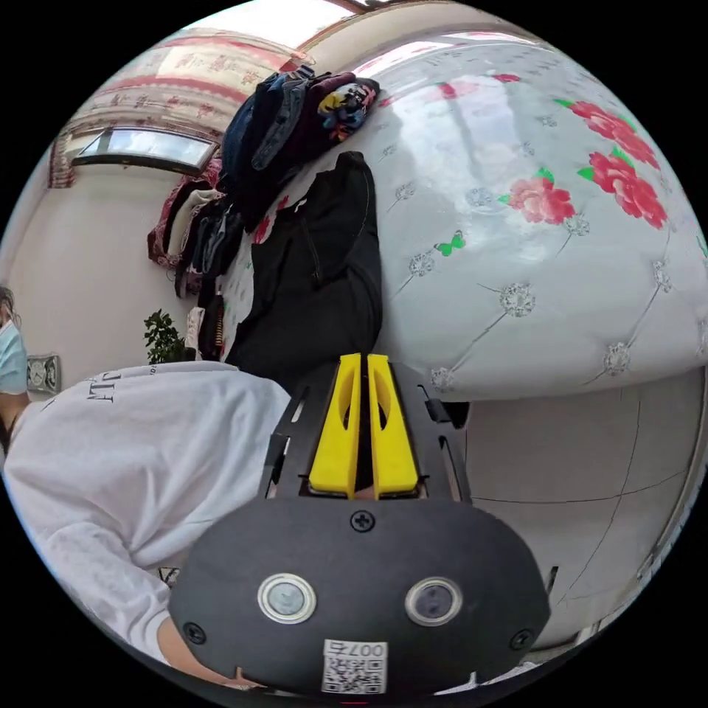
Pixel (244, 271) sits 87.9 centimeters from the camera.
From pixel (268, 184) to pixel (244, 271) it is 42.5 centimeters.
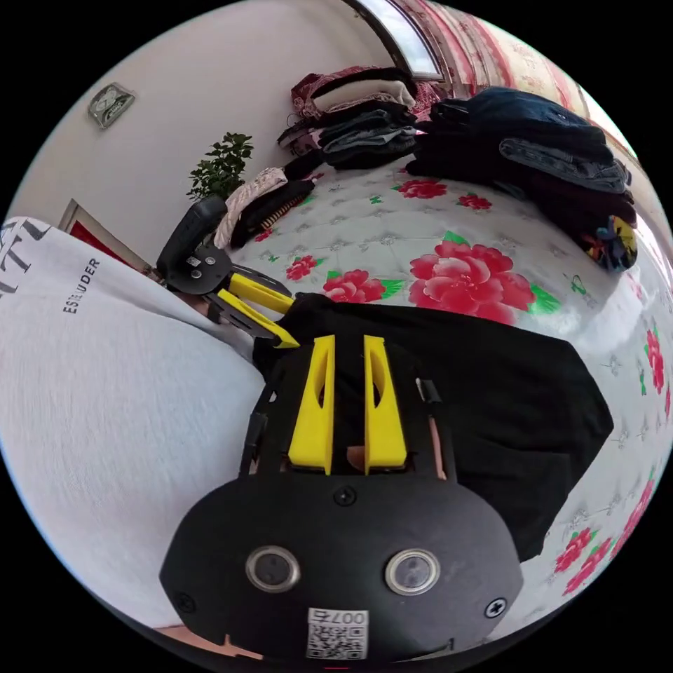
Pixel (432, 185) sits 48.6 centimeters from the camera.
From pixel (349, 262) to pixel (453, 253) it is 23.4 centimeters.
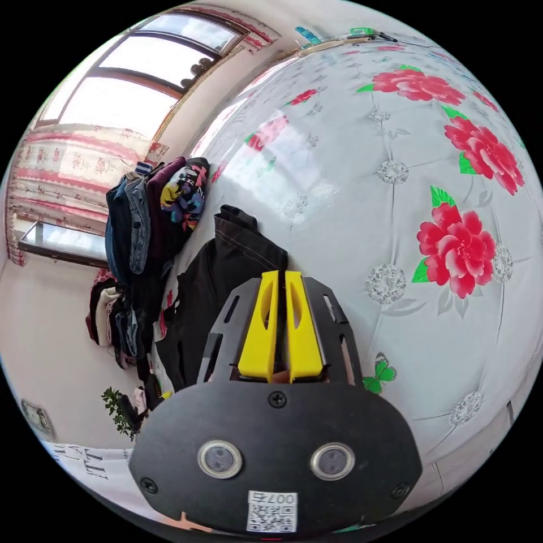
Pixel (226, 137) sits 58.4 centimeters from the camera.
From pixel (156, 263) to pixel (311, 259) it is 69.3 centimeters.
